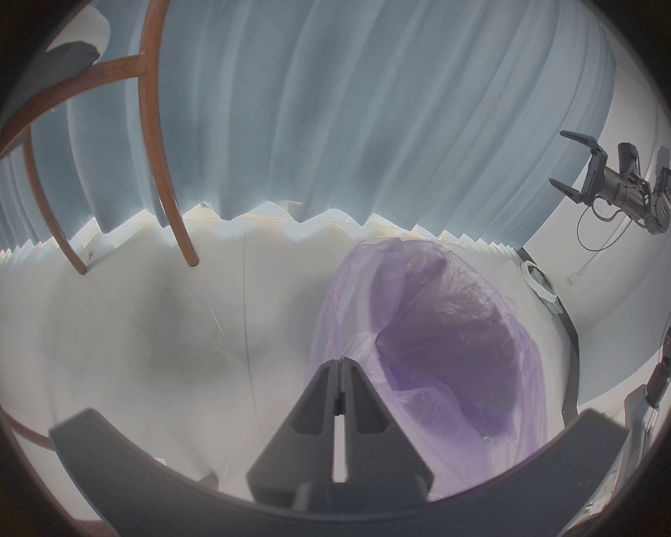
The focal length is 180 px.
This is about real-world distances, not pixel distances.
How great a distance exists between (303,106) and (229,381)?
1.757ft

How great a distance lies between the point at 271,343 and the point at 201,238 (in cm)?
32.0

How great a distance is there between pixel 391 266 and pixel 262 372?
0.265 metres

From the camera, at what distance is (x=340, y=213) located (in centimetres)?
60.8

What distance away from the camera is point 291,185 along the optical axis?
0.425m

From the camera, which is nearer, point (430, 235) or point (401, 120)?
point (401, 120)

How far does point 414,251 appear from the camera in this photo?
7.28 inches

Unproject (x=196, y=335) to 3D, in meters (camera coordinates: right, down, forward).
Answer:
(-0.246, 0.116, 0.258)

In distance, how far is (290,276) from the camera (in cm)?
41.1

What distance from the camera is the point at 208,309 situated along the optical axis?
0.296m

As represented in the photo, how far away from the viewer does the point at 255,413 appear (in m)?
0.216

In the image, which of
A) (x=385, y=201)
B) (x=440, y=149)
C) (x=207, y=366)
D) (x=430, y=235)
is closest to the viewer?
(x=207, y=366)

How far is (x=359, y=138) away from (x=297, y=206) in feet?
0.808

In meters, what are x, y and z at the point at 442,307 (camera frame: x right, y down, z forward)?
(0.130, 0.047, 0.200)

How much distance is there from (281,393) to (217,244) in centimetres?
35.9

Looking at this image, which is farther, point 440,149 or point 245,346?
point 440,149

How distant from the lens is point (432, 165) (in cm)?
48.0

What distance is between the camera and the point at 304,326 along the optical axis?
34.6 cm

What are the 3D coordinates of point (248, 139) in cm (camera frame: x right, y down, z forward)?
(-17.9, -26.4, 29.6)

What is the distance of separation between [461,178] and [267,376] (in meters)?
0.810

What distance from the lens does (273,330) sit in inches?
12.51

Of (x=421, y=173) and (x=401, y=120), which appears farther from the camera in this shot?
(x=421, y=173)

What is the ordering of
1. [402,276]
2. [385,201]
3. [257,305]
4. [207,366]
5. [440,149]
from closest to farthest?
[402,276] < [207,366] < [257,305] < [440,149] < [385,201]
